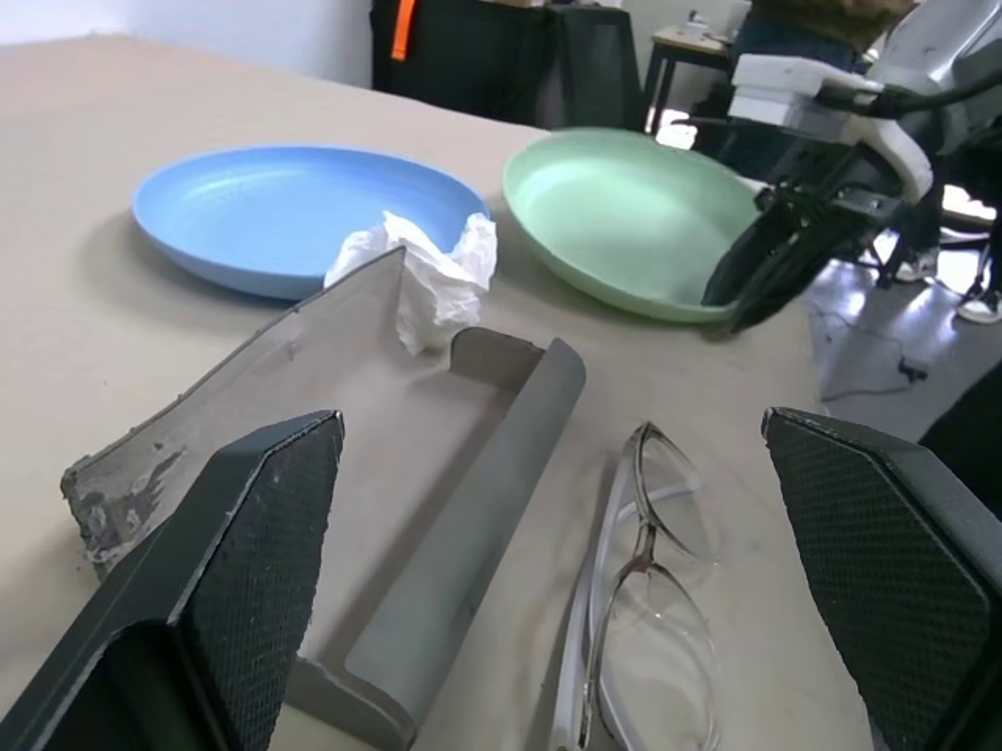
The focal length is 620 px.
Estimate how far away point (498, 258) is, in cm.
36.9
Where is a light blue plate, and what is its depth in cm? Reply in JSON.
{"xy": [238, 212], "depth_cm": 37.3}
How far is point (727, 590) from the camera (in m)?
0.196
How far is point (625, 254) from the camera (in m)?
0.396
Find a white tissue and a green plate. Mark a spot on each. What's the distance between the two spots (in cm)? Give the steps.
White tissue: pixel (443, 288), depth ≈ 27.3 cm
Green plate: pixel (631, 218), depth ≈ 43.0 cm
Difference in the image plane ≈ 13.7 cm
Depth difference = 43.0 - 27.3 = 15.7 cm
Straight-line distance = √(difference in the image plane² + depth difference²) = √(13.7² + 15.7²) = 20.8 cm
